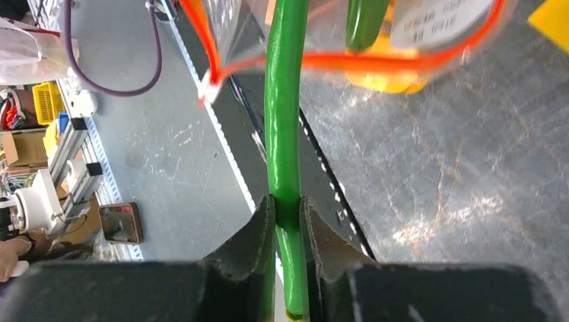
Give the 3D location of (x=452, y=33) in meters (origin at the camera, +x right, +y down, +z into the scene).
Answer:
(0.124, -0.094, 0.240)

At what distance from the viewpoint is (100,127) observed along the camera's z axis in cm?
66.8

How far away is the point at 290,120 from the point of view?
0.133 meters

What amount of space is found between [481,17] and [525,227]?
0.152 metres

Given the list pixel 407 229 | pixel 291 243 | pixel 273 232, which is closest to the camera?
pixel 273 232

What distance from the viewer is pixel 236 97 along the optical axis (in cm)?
39.5

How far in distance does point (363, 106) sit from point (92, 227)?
0.941 meters

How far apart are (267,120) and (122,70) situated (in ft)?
1.748

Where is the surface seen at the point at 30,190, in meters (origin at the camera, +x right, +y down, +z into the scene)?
(-0.640, 0.075, 0.836)

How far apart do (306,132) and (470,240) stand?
0.177 meters

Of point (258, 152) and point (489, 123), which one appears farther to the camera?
point (258, 152)

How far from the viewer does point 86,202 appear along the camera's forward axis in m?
0.799

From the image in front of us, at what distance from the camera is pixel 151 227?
589 mm

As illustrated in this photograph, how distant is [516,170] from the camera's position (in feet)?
0.740

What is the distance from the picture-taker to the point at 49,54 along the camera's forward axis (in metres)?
0.638

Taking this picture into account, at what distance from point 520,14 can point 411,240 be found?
18.6 cm

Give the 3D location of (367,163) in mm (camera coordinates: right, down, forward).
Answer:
(77, 2, 300)

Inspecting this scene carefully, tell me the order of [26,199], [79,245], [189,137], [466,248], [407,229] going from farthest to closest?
[79,245]
[26,199]
[189,137]
[407,229]
[466,248]

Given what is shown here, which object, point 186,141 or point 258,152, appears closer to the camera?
point 258,152

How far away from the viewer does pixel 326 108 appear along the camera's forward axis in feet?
1.049

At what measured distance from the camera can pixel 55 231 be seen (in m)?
0.866

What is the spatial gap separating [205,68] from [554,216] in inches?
15.11

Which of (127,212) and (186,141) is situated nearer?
(186,141)
